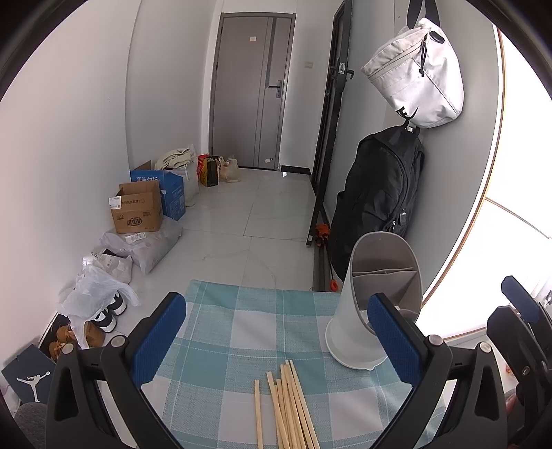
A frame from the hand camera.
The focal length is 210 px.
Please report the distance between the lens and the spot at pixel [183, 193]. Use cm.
132.0
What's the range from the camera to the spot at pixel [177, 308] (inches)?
3.7
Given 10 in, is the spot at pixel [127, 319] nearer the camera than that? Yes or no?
no
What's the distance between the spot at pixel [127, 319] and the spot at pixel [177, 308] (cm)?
85.3
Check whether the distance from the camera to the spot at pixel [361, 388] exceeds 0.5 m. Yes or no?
no
